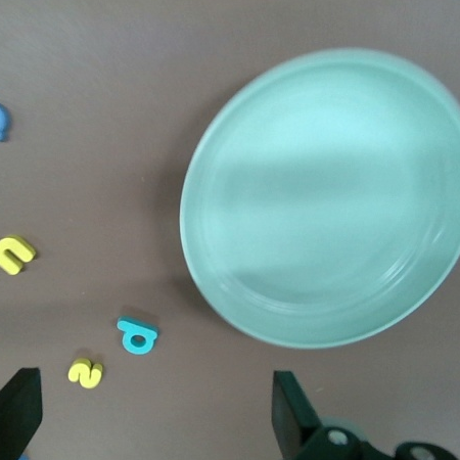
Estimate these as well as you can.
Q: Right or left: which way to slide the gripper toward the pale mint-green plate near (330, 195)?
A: Right.
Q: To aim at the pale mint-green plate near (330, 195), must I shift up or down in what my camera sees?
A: Up.
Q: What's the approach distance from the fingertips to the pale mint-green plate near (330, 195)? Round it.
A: 0.12 m.
